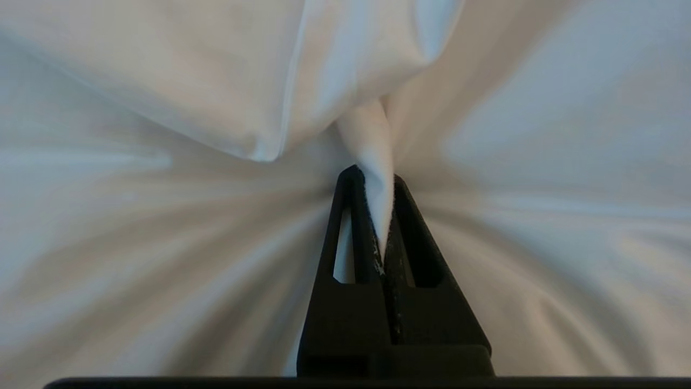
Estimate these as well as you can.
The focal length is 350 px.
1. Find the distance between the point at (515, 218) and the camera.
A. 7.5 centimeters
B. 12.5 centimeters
B
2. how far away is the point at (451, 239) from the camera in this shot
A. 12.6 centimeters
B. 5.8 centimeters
A
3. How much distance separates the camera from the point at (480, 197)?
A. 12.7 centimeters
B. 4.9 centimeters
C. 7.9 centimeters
A
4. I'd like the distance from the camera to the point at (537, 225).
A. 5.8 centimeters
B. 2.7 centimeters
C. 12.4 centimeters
C
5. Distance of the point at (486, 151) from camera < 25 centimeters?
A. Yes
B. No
A
